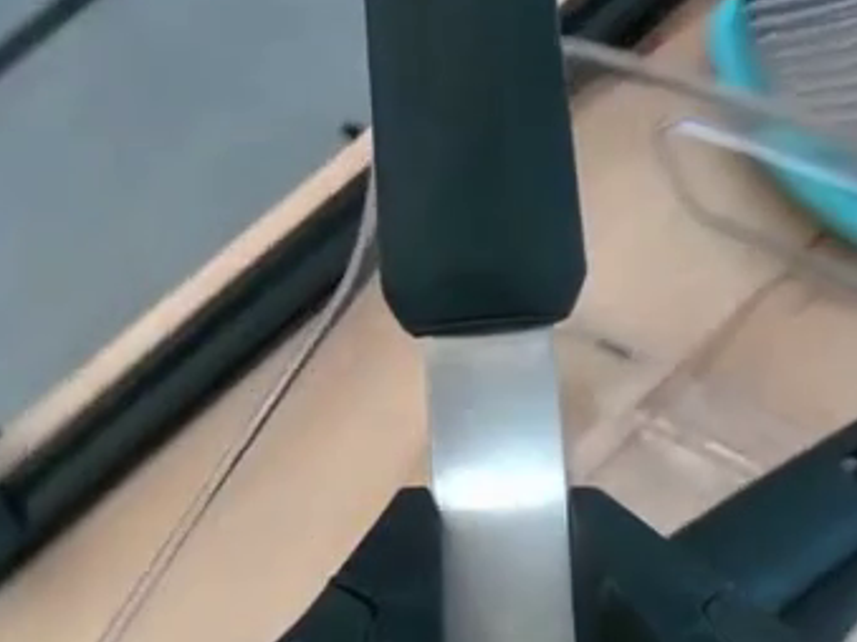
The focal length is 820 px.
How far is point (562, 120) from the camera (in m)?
0.101
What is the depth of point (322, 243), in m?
0.269
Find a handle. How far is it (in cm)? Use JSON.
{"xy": [468, 79], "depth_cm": 9.8}
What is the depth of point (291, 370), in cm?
26.9
